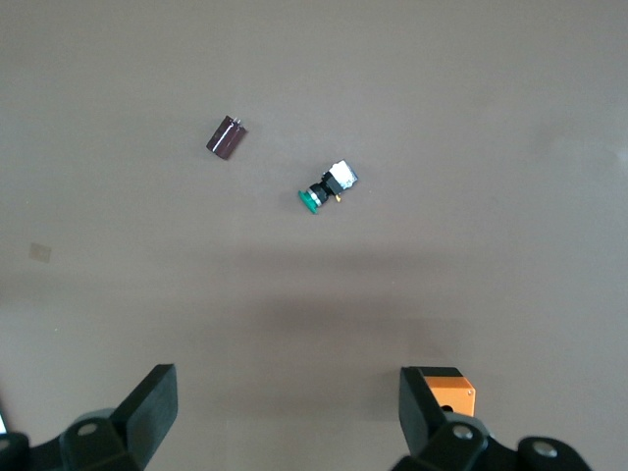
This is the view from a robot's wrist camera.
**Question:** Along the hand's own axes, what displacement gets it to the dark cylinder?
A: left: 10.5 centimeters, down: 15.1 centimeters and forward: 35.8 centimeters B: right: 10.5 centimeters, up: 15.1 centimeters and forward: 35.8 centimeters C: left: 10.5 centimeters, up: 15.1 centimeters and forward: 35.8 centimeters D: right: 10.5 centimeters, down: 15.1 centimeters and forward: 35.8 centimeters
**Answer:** C

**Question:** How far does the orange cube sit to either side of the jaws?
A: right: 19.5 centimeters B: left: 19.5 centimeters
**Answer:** A

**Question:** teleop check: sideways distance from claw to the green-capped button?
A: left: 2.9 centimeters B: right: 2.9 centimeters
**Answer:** B

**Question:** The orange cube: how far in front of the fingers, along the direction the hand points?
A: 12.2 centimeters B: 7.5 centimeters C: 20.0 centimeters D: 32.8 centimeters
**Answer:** D

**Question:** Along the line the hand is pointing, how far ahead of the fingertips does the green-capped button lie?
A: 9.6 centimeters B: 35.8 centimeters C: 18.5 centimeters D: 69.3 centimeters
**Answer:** B

